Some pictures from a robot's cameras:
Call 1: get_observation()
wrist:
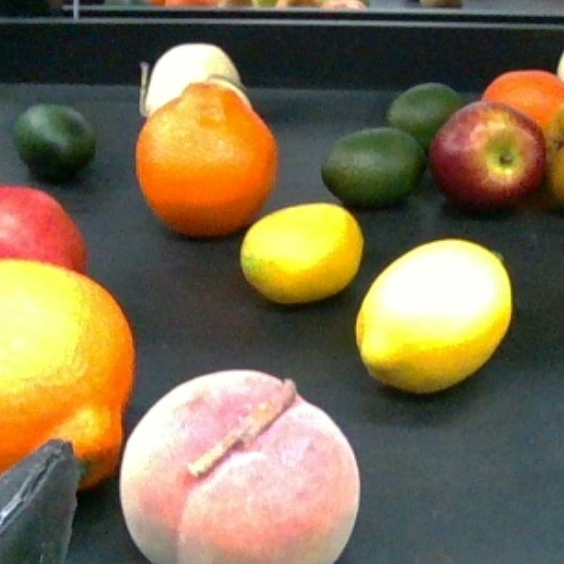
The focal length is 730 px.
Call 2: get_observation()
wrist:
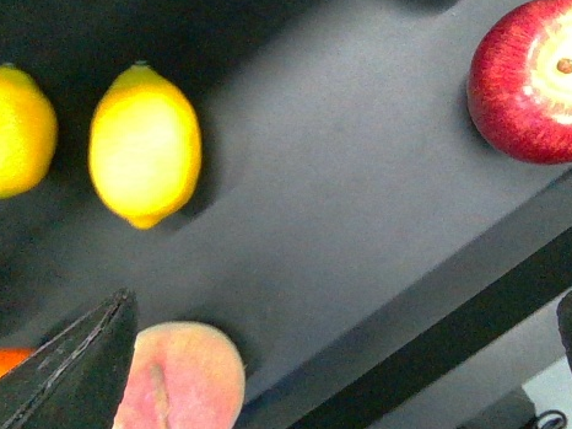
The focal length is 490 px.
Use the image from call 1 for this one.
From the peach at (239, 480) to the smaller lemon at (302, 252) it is 8.4 inches.
